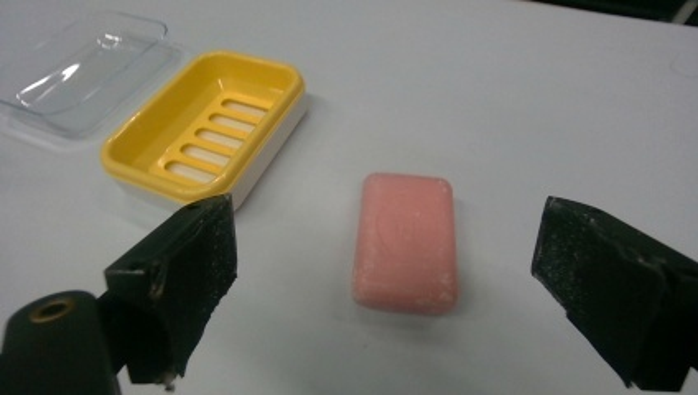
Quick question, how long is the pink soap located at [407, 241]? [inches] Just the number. 3.0
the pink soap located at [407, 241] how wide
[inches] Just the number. 2.0
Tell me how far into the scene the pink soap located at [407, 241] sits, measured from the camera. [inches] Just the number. 7.3
